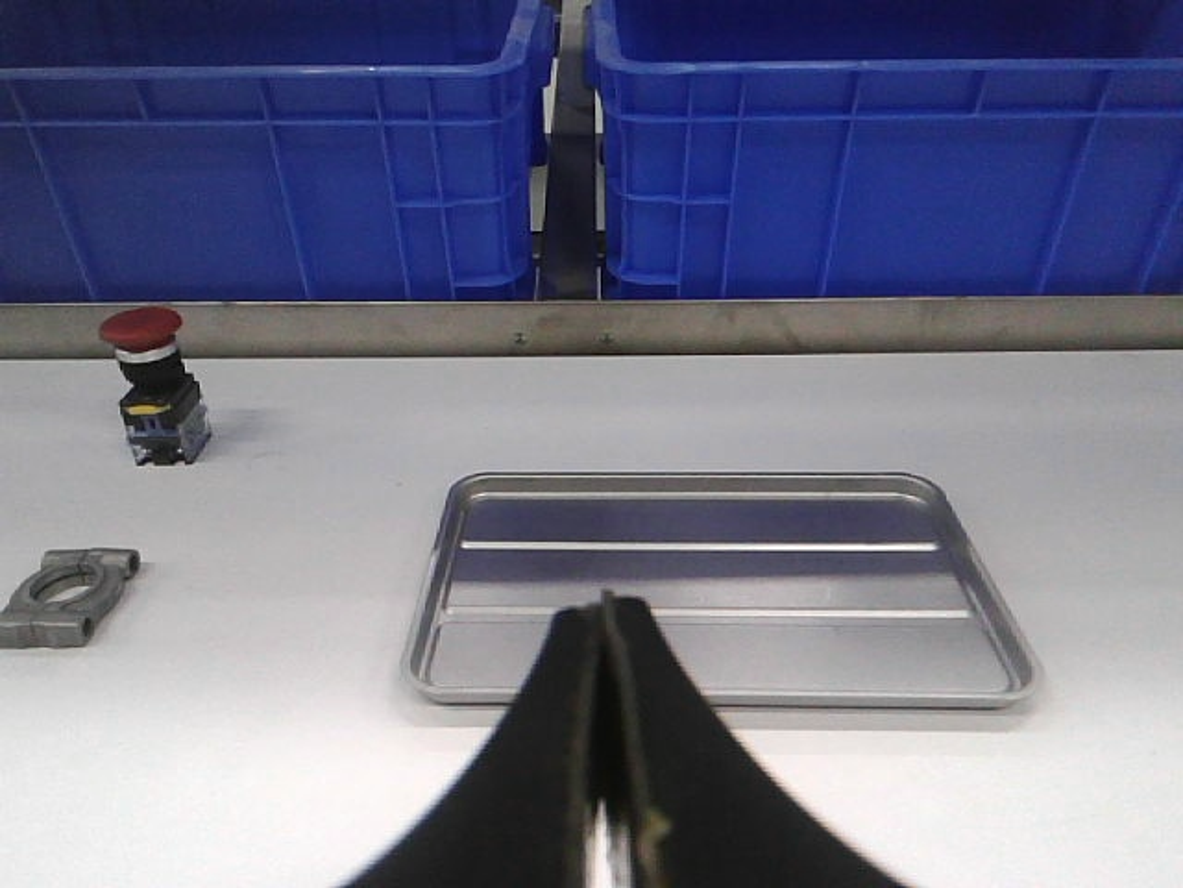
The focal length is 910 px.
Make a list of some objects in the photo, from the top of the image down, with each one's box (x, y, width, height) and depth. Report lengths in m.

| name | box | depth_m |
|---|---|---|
| blue plastic bin | [0, 0, 553, 302] | 0.534 |
| blue plastic bin | [590, 0, 593, 298] | 0.531 |
| silver metal tray | [405, 474, 630, 235] | 0.389 |
| gray metal bracket | [0, 548, 140, 100] | 0.373 |

